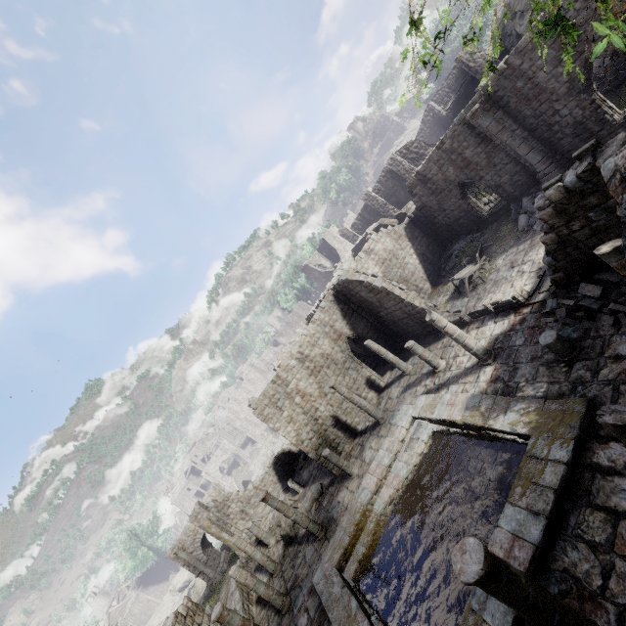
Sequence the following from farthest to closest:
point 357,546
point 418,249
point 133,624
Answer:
point 133,624
point 418,249
point 357,546

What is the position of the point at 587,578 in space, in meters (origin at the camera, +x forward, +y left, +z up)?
(6.43, -5.63, -5.45)

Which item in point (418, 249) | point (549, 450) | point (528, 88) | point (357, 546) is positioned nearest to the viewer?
point (549, 450)

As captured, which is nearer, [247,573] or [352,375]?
[247,573]

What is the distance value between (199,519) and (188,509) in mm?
50724

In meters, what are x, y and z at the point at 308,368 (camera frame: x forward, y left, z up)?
(21.56, 0.30, -3.81)

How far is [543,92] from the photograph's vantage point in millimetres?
15195

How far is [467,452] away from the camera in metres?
11.9

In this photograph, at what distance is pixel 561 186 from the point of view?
8.95 meters

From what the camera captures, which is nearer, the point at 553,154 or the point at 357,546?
the point at 357,546

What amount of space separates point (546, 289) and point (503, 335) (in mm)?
2476

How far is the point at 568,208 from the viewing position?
9.38m

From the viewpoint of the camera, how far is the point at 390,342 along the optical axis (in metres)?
23.3

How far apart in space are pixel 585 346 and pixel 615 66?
1822 cm

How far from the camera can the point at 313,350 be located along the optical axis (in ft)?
72.1

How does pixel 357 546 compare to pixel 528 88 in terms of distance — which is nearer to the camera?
pixel 357 546

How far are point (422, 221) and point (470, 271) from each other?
825 cm

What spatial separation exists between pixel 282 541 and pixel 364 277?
730 inches

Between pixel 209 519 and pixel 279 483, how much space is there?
6199 millimetres

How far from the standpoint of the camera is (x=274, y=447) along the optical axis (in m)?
58.7

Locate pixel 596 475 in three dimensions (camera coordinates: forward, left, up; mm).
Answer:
(7457, -6746, -3880)

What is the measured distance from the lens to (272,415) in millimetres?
19844

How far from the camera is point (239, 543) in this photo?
18.7m
